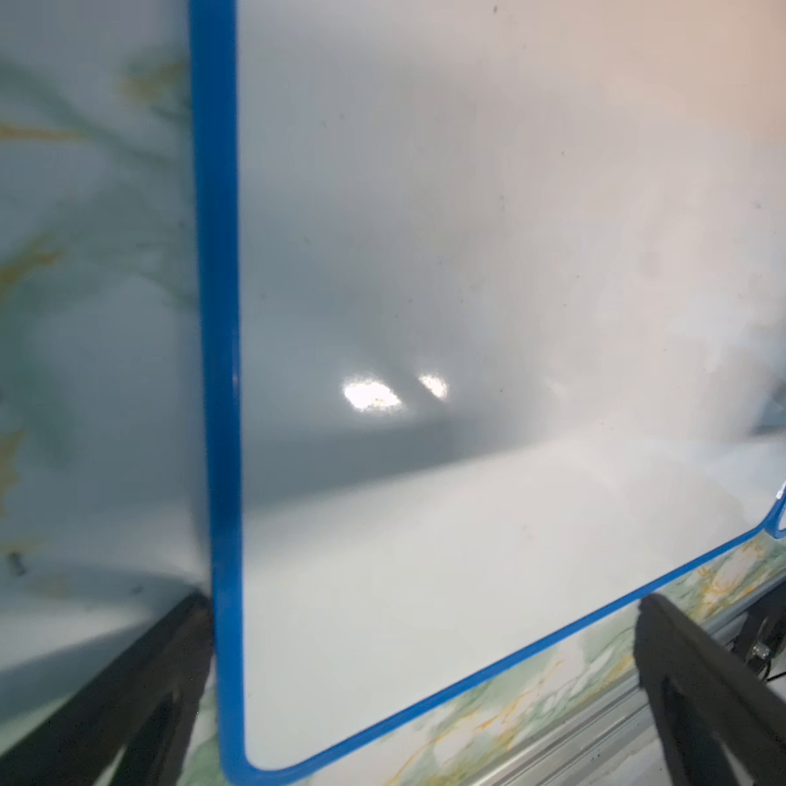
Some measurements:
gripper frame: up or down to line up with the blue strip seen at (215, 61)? Move the gripper up.
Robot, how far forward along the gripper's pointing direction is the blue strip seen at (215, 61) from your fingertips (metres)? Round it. 0.01 metres along the approach axis.
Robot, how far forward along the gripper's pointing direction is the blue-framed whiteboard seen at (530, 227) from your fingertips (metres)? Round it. 0.04 metres along the approach axis.
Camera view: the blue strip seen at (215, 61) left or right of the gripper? Going by the photo, left.
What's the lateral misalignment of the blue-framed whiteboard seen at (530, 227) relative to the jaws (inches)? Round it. Around 1 inch right.
